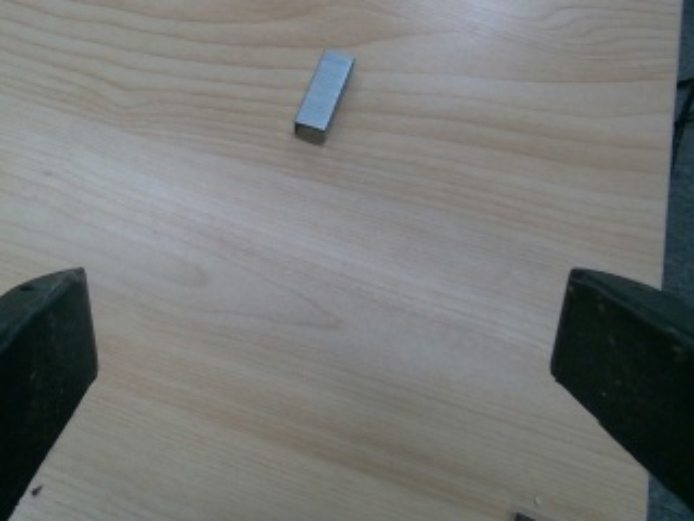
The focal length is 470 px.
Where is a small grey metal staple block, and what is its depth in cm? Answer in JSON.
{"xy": [326, 96], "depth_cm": 17.7}
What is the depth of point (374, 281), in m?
0.162
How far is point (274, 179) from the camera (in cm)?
17.5
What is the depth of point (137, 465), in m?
0.145
